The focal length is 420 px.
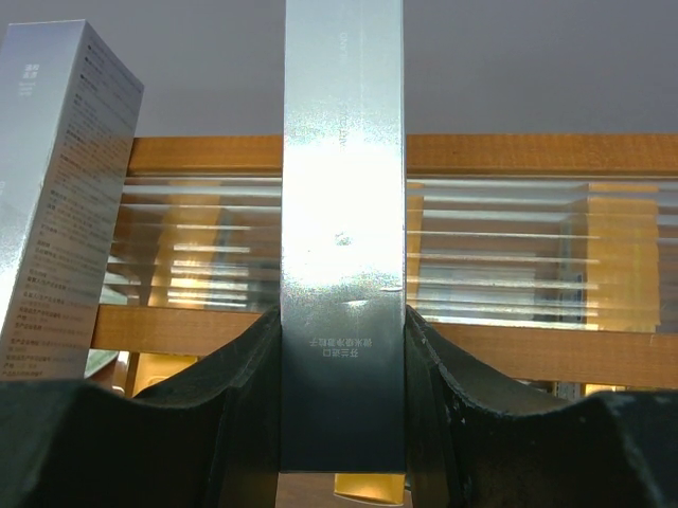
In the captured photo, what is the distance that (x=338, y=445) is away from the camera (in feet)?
0.384

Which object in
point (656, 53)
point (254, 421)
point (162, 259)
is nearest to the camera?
point (254, 421)

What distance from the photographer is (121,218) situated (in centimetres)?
19.6

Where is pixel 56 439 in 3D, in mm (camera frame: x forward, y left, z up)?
(32, 23, -14)

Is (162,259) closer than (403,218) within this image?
No

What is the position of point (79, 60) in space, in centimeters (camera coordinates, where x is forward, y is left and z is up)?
(16.6, 10.8, 8.1)

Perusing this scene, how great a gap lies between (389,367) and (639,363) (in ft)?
0.329

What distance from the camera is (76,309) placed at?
0.167 meters

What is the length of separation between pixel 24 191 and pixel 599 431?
186 mm

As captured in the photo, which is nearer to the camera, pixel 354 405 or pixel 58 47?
pixel 354 405

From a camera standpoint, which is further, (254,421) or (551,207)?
(551,207)

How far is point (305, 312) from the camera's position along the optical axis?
12.4 centimetres

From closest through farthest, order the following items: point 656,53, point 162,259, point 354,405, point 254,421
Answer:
point 254,421 → point 354,405 → point 162,259 → point 656,53

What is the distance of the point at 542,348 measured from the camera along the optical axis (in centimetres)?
15.7

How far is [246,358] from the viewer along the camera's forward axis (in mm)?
93

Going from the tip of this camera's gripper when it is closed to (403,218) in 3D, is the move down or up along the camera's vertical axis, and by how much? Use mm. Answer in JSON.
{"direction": "up", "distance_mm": 31}

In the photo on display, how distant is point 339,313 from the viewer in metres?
0.124

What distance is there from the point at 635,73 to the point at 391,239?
294 millimetres

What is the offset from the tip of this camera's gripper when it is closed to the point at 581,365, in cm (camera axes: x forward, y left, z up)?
(0.4, -8.8, -2.1)

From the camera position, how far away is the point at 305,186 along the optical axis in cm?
13.0

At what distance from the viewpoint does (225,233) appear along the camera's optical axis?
0.193 metres

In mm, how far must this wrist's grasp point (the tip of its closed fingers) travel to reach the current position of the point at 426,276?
47

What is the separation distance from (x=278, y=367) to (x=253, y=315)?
0.237 ft

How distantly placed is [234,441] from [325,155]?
3.51 inches

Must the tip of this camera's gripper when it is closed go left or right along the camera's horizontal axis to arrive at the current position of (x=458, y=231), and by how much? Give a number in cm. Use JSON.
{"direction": "right", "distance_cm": 4.9}

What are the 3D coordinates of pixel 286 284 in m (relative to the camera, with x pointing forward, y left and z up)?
(0.126, 0.018, -0.007)
